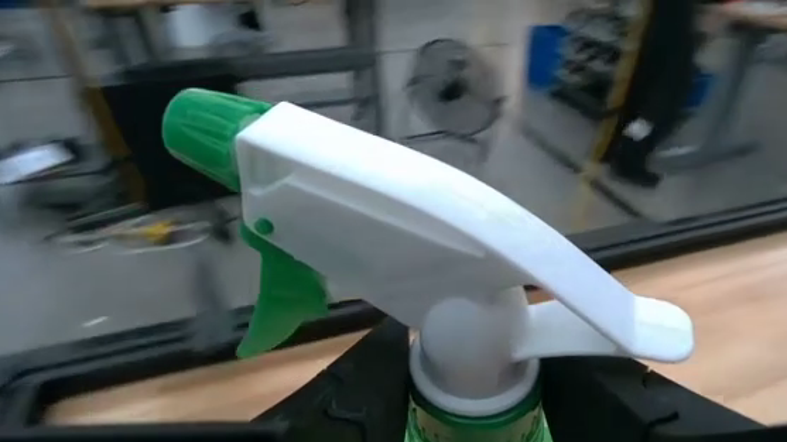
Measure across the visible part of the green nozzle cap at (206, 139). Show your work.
Physical size ≈ 1.4 cm
Edges: (195, 168), (224, 93)
Size in pixels = √((224 - 195)² + (168 - 93)²) = 80 px
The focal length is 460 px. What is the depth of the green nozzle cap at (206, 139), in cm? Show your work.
Depth = focal length × physical size / size in pixels = 460 × 1.4 / 80 = 8.1 cm
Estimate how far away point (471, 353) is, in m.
0.08
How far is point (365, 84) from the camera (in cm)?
254.9
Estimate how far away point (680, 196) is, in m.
2.25
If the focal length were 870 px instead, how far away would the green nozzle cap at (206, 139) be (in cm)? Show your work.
Depth = focal length × physical size / size in pixels = 870 × 1.4 / 80 = 15.2 cm
